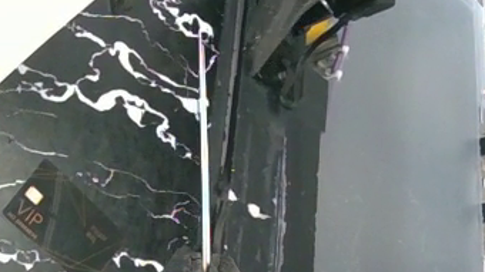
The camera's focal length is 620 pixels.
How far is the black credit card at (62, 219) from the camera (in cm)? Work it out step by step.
Actual span ~ 8.1 cm
Endpoints: (24, 185), (108, 261)
Span in the image = sqrt((108 - 24)**2 + (261 - 185)**2) = 113 px
Distance = focal length * actual span / span in the image = 620 * 8.1 / 113 = 44.4 cm
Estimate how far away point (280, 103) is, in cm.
62.1
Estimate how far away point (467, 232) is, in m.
0.860
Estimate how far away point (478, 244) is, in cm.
87.8
